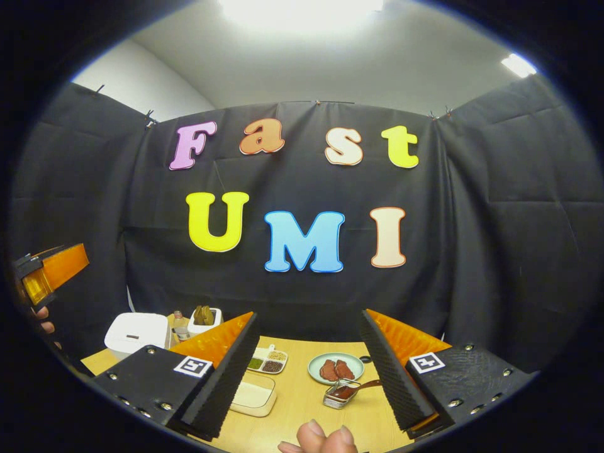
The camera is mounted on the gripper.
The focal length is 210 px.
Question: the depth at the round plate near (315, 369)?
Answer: Along the camera's viewing axis, the round plate near (315, 369) is 0.543 meters out.

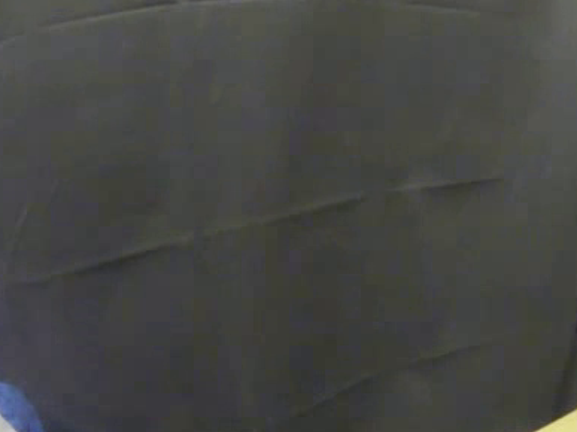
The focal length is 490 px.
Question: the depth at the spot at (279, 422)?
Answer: Along the camera's viewing axis, the spot at (279, 422) is 0.810 meters out.

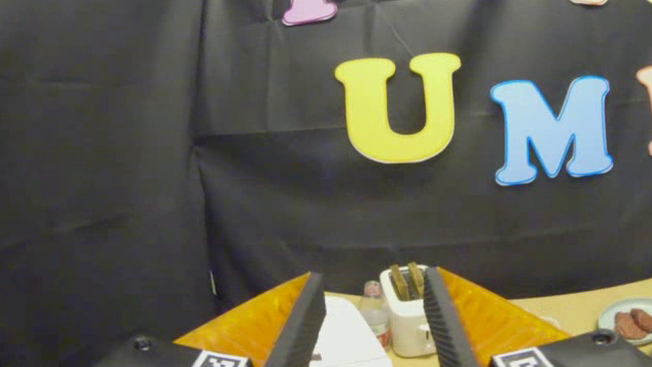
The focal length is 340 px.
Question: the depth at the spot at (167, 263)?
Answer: Along the camera's viewing axis, the spot at (167, 263) is 0.965 meters out.

